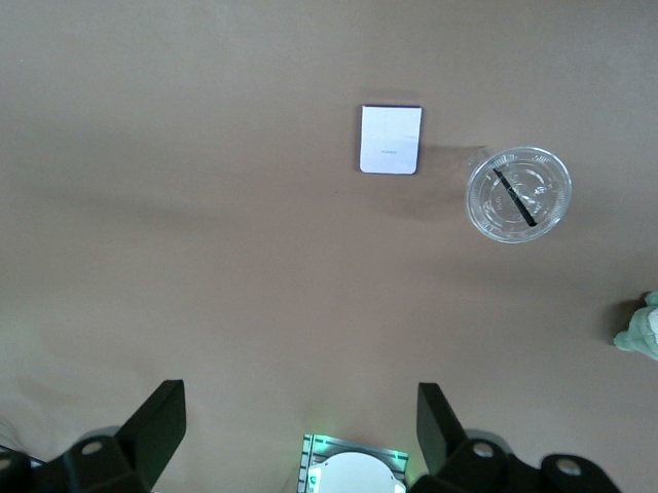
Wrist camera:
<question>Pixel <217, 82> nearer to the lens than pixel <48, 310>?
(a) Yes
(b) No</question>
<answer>a</answer>
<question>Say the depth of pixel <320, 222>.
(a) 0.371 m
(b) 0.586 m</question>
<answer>b</answer>
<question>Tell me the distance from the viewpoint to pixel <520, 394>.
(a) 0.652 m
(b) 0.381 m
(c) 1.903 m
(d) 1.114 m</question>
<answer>a</answer>
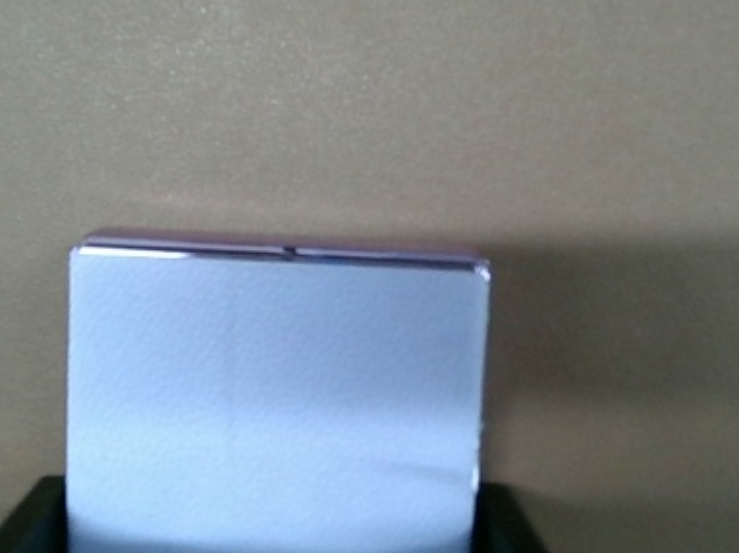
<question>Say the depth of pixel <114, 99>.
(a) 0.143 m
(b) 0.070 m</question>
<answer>a</answer>
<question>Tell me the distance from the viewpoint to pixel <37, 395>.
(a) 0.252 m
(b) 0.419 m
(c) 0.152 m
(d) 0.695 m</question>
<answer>c</answer>
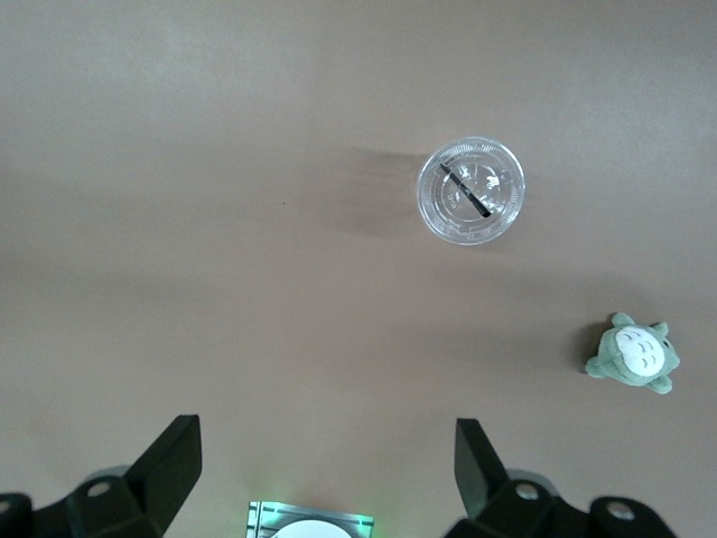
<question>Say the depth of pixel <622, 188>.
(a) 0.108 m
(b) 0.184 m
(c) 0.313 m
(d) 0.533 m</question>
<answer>d</answer>
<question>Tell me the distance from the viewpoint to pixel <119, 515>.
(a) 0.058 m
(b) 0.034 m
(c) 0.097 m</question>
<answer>c</answer>
